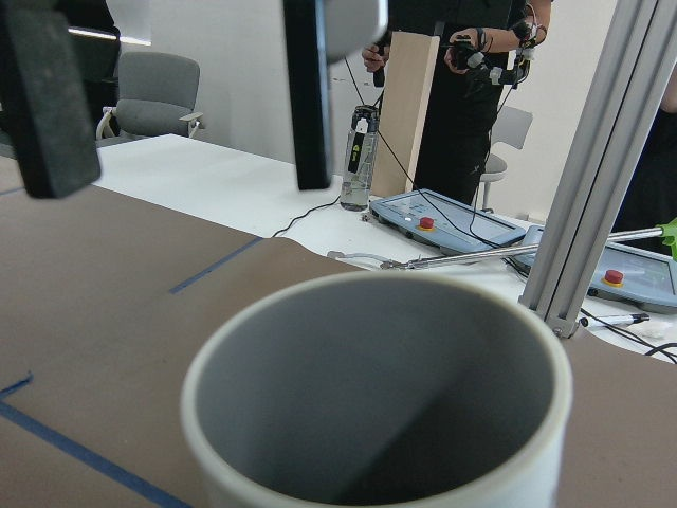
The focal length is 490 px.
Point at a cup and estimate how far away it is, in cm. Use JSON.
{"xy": [363, 388], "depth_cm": 15.7}
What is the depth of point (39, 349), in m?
0.452
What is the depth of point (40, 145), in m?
0.142
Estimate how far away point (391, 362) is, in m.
0.155
